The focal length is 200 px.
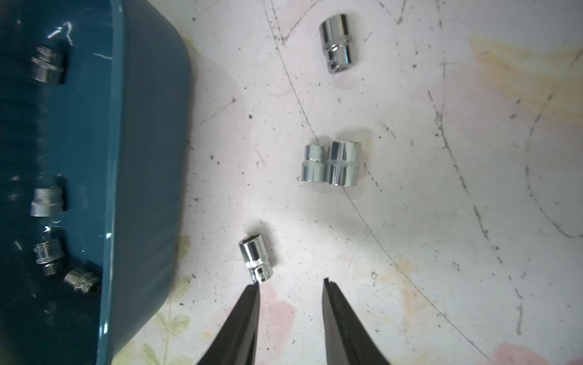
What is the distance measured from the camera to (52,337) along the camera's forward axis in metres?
0.170

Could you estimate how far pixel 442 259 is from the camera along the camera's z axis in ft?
0.439

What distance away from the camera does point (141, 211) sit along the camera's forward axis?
0.380 feet

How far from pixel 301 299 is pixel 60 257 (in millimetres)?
223

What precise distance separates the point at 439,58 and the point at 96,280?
0.307 m

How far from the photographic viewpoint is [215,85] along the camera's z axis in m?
0.151

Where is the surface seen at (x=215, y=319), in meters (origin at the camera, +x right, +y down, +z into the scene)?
(-0.061, 0.111, 0.173)

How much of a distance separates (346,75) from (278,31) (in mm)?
54

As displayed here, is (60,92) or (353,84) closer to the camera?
(353,84)

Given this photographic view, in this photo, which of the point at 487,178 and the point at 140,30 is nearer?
the point at 140,30

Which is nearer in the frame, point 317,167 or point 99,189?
point 317,167

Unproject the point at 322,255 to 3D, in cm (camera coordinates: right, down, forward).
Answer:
(2.5, 5.2, 14.9)

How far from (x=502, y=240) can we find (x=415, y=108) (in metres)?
0.093

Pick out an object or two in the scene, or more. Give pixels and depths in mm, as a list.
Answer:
- box (149, 158): 115 mm

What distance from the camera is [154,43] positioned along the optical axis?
106 mm

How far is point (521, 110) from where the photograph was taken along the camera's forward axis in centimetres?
11.7

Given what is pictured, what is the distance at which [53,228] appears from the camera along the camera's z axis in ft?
0.633

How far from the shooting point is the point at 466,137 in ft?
0.407
